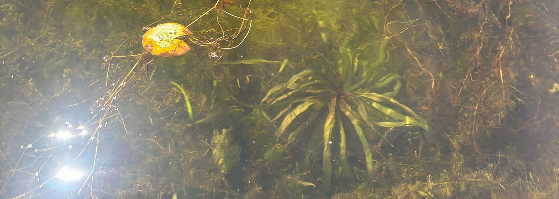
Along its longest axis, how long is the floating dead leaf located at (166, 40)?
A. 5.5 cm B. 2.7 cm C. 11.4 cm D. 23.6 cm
C.
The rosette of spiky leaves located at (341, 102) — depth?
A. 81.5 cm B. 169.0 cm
A.
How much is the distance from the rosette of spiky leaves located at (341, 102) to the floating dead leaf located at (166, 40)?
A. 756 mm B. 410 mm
B.
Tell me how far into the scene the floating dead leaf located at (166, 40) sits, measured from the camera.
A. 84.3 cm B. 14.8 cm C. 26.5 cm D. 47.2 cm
A.
